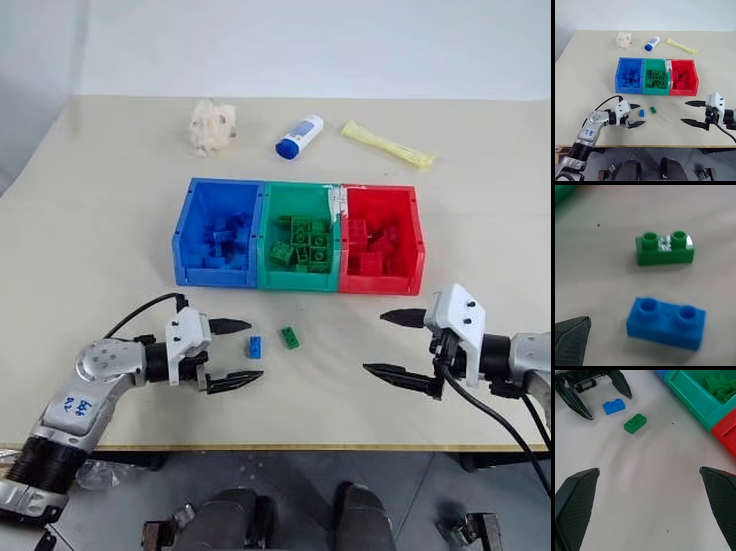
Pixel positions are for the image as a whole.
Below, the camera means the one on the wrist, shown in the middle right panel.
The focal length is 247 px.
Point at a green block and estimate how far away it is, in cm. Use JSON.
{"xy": [665, 248], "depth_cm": 13.9}
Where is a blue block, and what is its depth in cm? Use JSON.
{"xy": [666, 323], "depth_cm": 10.3}
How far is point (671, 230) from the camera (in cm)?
16.5
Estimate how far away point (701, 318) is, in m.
0.103
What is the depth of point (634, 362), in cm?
10.3
